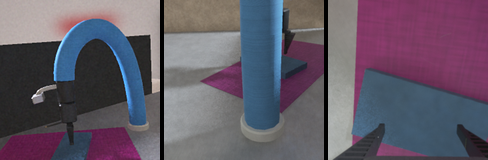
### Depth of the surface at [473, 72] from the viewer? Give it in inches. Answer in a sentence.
The distance between the lens and the surface at [473, 72] is 7.5 in.

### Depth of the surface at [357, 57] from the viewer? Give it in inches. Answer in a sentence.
The distance between the lens and the surface at [357, 57] is 7.9 in.

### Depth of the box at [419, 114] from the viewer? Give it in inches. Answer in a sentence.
The distance between the lens and the box at [419, 114] is 7.4 in.

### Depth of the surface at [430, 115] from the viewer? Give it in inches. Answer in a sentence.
The distance between the lens and the surface at [430, 115] is 7.3 in.

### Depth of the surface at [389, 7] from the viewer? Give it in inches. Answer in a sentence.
The distance between the lens and the surface at [389, 7] is 7.2 in.

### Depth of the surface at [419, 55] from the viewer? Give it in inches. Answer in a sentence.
The distance between the lens and the surface at [419, 55] is 7.6 in.

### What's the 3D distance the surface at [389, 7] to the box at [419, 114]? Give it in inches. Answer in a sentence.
The segment joining the surface at [389, 7] and the box at [419, 114] has a length of 6.5 in.

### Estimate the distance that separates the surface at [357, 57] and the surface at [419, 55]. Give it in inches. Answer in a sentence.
The surface at [357, 57] and the surface at [419, 55] are 3.9 in apart.

